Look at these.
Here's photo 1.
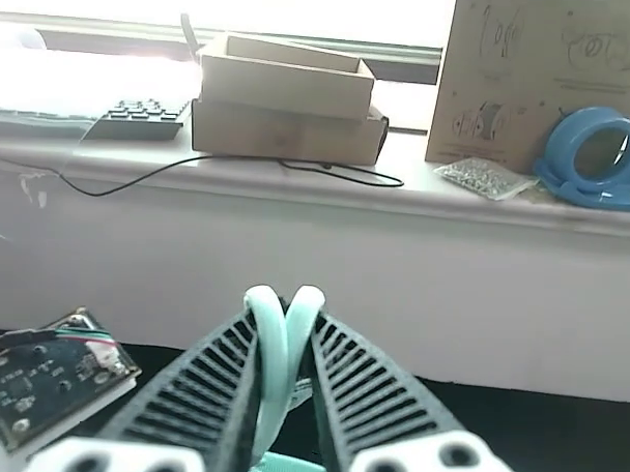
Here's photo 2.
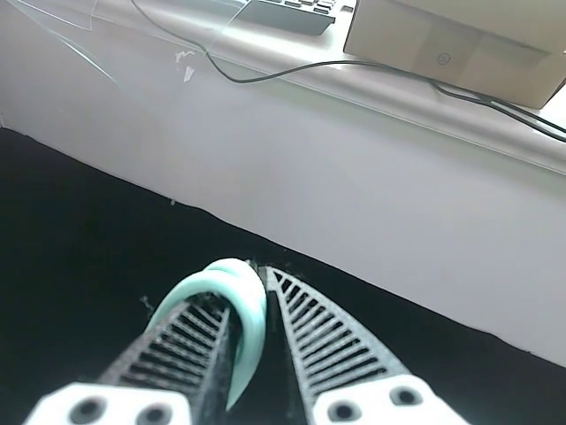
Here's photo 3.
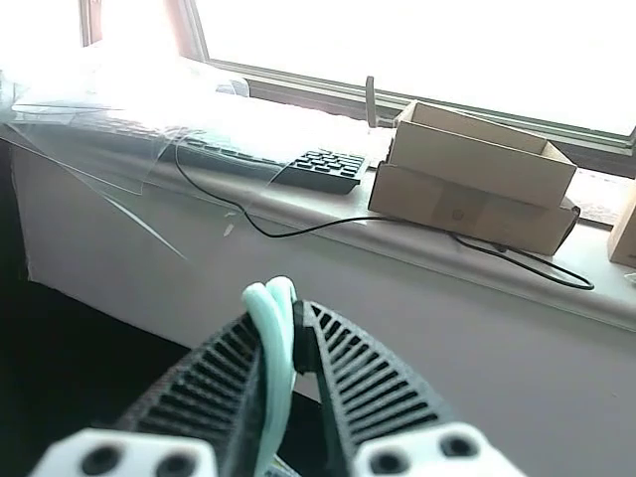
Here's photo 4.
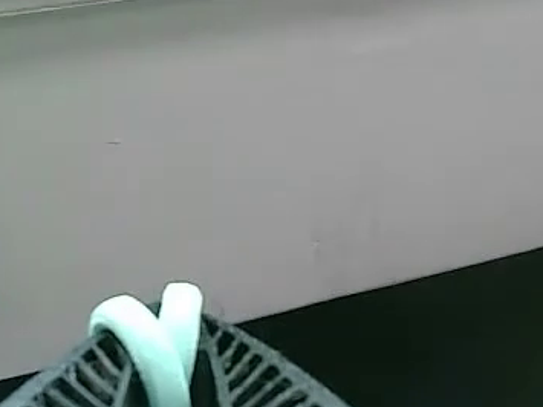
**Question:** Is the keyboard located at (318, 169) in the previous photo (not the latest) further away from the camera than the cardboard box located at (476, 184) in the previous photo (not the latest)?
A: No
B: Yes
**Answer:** B: Yes

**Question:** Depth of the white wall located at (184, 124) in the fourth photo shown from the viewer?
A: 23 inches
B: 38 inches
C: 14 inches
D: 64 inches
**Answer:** C: 14 inches

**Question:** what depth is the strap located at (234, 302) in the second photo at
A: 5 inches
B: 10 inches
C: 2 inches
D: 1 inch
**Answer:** A: 5 inches

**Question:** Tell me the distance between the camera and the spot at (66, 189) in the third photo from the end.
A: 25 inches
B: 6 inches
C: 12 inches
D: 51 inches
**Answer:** A: 25 inches

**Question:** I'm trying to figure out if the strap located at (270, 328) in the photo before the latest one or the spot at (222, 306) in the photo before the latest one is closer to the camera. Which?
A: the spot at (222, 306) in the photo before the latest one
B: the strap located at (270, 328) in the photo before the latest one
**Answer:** B: the strap located at (270, 328) in the photo before the latest one

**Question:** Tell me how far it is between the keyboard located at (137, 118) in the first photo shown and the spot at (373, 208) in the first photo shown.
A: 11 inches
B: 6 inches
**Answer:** A: 11 inches

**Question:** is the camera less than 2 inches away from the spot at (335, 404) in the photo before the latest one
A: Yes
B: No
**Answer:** B: No

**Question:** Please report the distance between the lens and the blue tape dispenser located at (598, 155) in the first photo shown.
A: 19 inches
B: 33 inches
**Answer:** A: 19 inches

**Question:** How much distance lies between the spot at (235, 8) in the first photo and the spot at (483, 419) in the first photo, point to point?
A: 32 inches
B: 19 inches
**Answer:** A: 32 inches

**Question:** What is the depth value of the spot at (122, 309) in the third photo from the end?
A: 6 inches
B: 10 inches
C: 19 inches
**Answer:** C: 19 inches

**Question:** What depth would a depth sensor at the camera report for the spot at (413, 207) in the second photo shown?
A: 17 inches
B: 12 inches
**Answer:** A: 17 inches

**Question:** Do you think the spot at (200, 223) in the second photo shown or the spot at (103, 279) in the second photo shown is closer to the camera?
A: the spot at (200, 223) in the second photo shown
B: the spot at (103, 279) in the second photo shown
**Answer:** B: the spot at (103, 279) in the second photo shown

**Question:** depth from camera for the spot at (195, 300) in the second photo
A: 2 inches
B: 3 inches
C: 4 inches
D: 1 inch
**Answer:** C: 4 inches

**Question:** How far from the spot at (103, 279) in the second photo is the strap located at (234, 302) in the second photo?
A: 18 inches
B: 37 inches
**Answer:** A: 18 inches

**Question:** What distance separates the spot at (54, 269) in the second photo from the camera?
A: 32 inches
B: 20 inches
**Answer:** B: 20 inches

